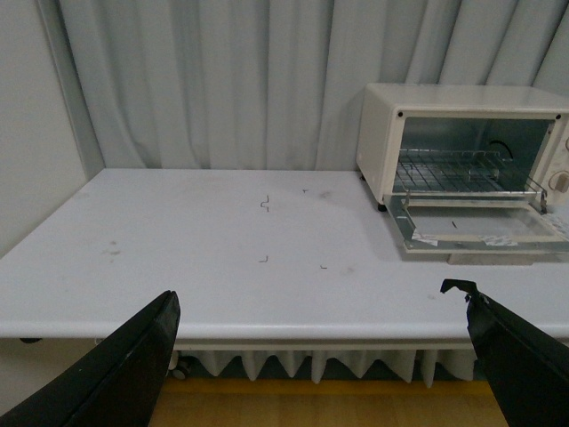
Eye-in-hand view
* **the surface at (468, 262) depth from viewpoint:** 52.8 cm.
* **the surface at (417, 308) camera depth:** 45.6 cm.
* **dist the surface at (312, 234) to the surface at (417, 308):** 21.2 cm.
* **the surface at (312, 234) z distance from camera:** 60.3 cm.
* **the surface at (62, 100) camera depth:** 67.5 cm.
* **measured depth of the surface at (374, 102):** 64.4 cm.
